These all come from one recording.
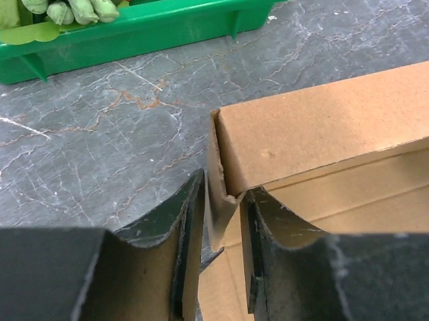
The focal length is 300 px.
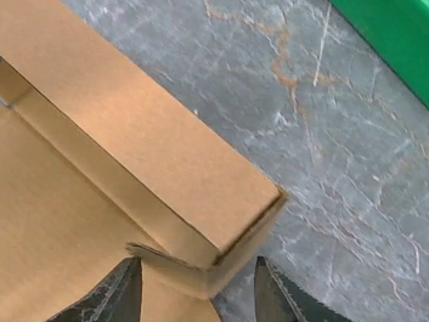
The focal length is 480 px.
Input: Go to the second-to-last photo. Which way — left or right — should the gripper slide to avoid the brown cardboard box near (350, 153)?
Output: Left
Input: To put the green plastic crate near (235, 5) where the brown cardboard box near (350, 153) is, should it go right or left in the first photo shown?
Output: Right
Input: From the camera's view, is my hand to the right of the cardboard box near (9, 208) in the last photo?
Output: Yes
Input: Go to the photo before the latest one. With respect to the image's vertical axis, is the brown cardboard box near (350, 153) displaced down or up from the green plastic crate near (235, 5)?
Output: Down
